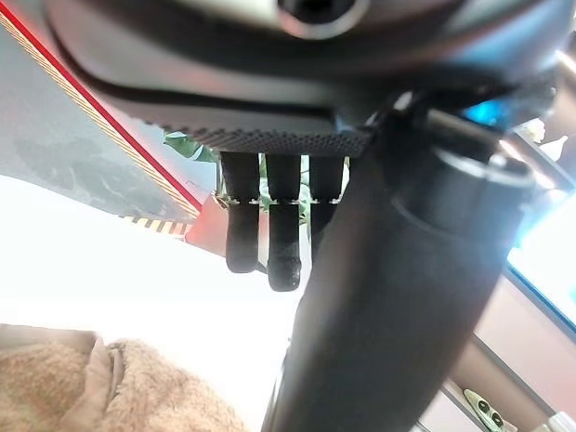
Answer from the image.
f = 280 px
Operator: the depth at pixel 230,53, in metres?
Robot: Approx. 0.050 m.
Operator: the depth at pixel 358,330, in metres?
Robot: Approx. 0.064 m.
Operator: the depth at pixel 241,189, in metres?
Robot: Approx. 0.125 m.
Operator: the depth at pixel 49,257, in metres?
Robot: Approx. 0.206 m.
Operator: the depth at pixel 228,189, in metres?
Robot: Approx. 0.127 m.
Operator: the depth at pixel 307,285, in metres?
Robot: Approx. 0.074 m.
